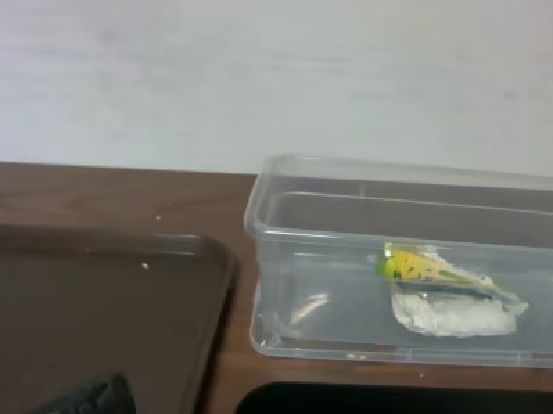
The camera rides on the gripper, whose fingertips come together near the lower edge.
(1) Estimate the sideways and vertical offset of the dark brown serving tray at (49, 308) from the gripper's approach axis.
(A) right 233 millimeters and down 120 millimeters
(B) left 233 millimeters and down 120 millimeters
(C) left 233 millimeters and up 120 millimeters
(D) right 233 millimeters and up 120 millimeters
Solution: B
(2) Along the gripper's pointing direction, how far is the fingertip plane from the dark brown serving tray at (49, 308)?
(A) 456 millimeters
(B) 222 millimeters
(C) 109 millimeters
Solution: B
